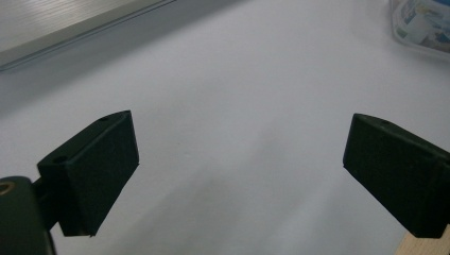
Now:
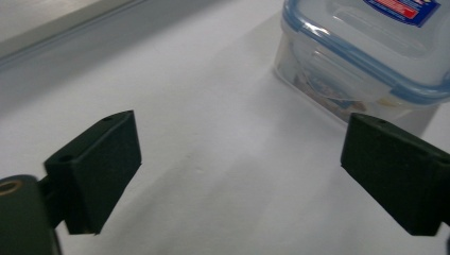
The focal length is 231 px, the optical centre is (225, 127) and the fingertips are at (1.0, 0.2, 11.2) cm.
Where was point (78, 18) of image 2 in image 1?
[84, 27]
